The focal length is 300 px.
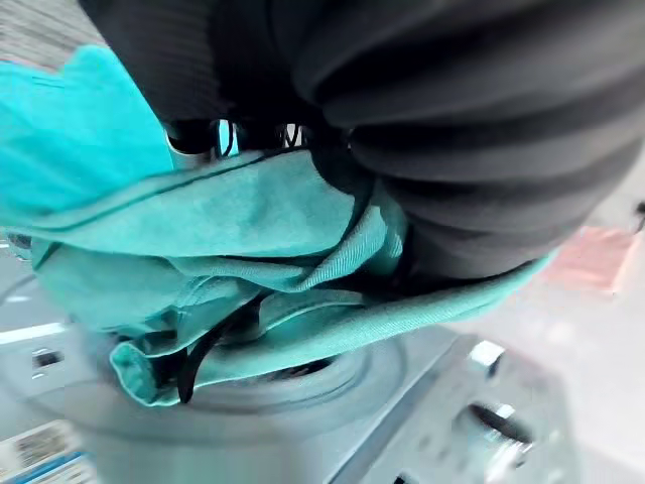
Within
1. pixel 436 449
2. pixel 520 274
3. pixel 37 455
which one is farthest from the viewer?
pixel 436 449

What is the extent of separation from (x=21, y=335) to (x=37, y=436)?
4.67 inches

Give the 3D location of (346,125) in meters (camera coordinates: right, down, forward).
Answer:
(0.004, -0.027, 0.067)

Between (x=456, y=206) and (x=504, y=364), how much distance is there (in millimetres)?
394

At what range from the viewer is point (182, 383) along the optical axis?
137 millimetres

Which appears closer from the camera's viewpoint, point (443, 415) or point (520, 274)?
point (520, 274)

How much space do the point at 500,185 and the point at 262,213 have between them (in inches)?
2.20

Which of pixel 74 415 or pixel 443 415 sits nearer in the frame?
pixel 74 415

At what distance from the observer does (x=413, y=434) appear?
0.778 feet

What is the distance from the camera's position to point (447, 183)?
0.067m

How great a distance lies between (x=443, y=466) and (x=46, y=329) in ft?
1.098

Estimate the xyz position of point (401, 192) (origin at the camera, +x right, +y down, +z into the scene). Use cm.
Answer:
(1.8, -1.4, 7.5)

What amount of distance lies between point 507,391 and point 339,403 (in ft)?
0.646

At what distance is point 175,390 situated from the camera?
18.2 centimetres

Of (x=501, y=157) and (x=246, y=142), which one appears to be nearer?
(x=501, y=157)

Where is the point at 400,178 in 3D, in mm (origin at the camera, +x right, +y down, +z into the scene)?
(17, -17, 73)

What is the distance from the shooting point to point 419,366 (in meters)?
0.329

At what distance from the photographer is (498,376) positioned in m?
0.347

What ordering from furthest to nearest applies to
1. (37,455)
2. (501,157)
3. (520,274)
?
(37,455), (520,274), (501,157)

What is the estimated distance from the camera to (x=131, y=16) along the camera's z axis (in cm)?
6.0

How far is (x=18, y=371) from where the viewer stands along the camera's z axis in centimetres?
21.2

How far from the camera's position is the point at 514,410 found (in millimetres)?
295

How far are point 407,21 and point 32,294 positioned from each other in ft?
1.309
